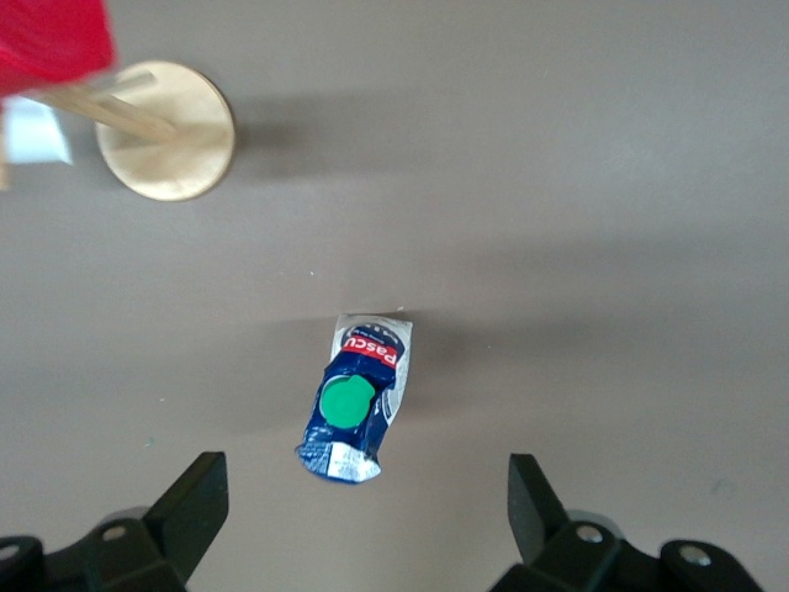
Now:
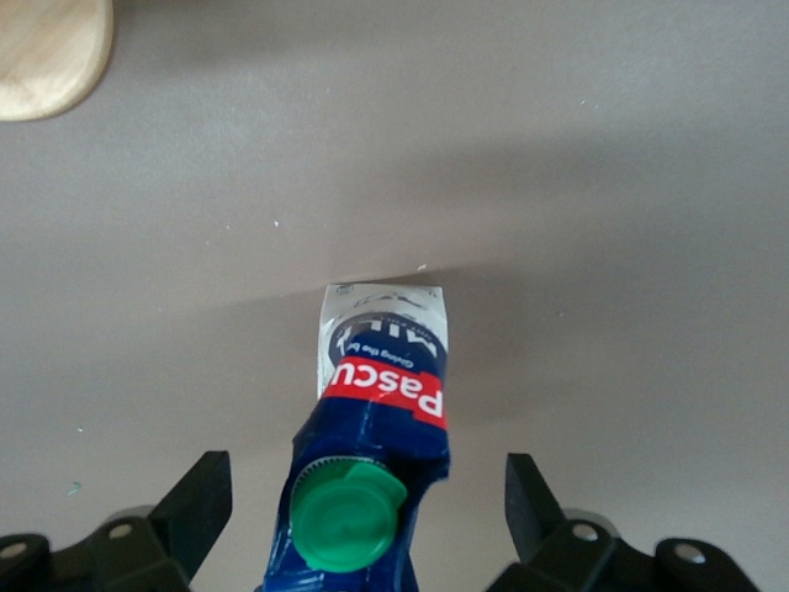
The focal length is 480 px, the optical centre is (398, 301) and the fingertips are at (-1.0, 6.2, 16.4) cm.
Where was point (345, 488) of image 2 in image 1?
[347, 387]
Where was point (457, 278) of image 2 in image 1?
[422, 317]
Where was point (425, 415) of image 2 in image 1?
[386, 362]
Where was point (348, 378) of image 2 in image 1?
[352, 343]
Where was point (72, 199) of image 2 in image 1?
[188, 248]
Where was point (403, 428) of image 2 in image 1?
[375, 367]
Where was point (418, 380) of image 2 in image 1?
[386, 348]
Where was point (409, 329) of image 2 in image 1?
[385, 330]
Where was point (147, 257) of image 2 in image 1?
[227, 287]
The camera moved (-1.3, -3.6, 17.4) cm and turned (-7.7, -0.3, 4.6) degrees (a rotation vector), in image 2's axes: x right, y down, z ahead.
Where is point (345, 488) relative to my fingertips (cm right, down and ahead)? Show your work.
In image 1: (347, 387)
Lens distortion: small
With the camera's turn undone = (347, 387) rotated by (7.7, 0.3, -4.6) degrees = (355, 325)
Disparity in y = 325 - 488 = -163 px
Pixels from centre = 325 - 301 = 24 px
Depth = (focal length * move down - pixels from centre * move ahead) / disparity = (480 * (-3.6) - 24 * 17.4) / (-163) = (-1728 - 417.6) / (-163) = -2145.6 / (-163) = 13.2 cm
Right of the camera = (x - centre x) * depth / focal length = (345 - 398) * 13.2 / 480 = -1.5 cm
Down from the camera = (y - centre y) * depth / focal length = (488 - 301) * 13.2 / 480 = 5.1 cm
From the fingertips = (right, down, depth) - fingertips = (-1.5, 5.1, 13.2) - (-1.0, 6.2, 16.4) = (-0.5, -1.1, -3.2) cm
If I closed now, would that point be between the fingertips? maybe
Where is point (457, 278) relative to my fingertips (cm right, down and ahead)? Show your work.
In image 1: (422, 317)
Lens distortion: small
With the camera's turn undone = (422, 317) rotated by (7.7, 0.3, -4.6) degrees = (423, 250)
Disparity in x = 423 - 457 = -34 px
Pixels from centre = 423 - 398 = 25 px
Depth = (focal length * move right - pixels from centre * move ahead) / disparity = (480 * (-1.3) - 25 * 17.4) / (-34) = (-624 - 435) / (-34) = -1059 / (-34) = 31.1 cm
Right of the camera = (x - centre x) * depth / focal length = (457 - 398) * 31.1 / 480 = 3.8 cm
Down from the camera = (y - centre y) * depth / focal length = (278 - 301) * 31.1 / 480 = -1.5 cm
From the fingertips = (right, down, depth) - fingertips = (3.8, -1.5, 31.1) - (-1.0, 6.2, 16.4) = (4.8, -7.7, 14.7) cm
If I closed now, would that point be between the fingertips? no
